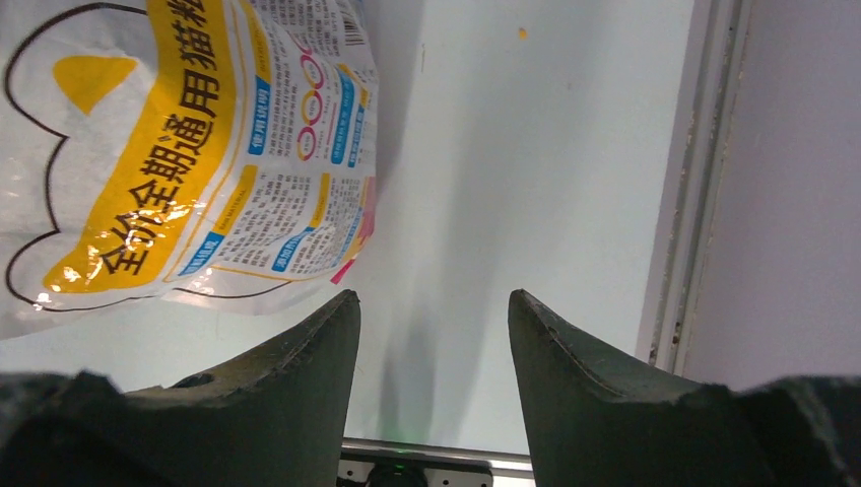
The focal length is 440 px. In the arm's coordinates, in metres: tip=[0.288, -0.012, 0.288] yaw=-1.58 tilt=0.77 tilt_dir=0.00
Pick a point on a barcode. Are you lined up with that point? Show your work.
Barcode: at (353, 40)
Where the gripper would land if lowered straight down: (437, 229)
Gap right in the image ≈ -0.052 m
Gap up in the image ≈ 0.136 m
Image right, in the arm's axes = (cos(yaw), sin(yaw)) = (cos(-1.58), sin(-1.58)) = (-0.009, -1.000)
Image up, in the arm's axes = (-sin(yaw), cos(yaw)) = (1.000, -0.009)
Move = gap right * image right + gap up * image up = -0.052 * (-0.009, -1.000) + 0.136 * (1.000, -0.009) = (0.136, 0.051) m
New position = tip + move = (0.288, -0.012) + (0.136, 0.051) = (0.424, 0.039) m
Distance to move = sqrt(0.136^2 + 0.051^2) = 0.145 m
Lined up (within 0.02 m)? 0.145 >= 0.02, so no
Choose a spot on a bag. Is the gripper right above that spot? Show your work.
Bag: at (189, 107)
Where the gripper would land if lowered straight down: (437, 229)
Gap right in the image ≈ -0.090 m
Gap up in the image ≈ 0.068 m
Image right, in the arm's axes = (cos(yaw), sin(yaw)) = (cos(-1.58), sin(-1.58)) = (-0.009, -1.000)
Image up, in the arm's axes = (-sin(yaw), cos(yaw)) = (1.000, -0.009)
Move = gap right * image right + gap up * image up = -0.090 * (-0.009, -1.000) + 0.068 * (1.000, -0.009) = (0.069, 0.089) m
New position = tip + move = (0.288, -0.012) + (0.069, 0.089) = (0.357, 0.077) m
Distance to move = sqrt(0.069^2 + 0.089^2) = 0.113 m
Lined up (within 0.02 m)? 0.113 >= 0.02, so no
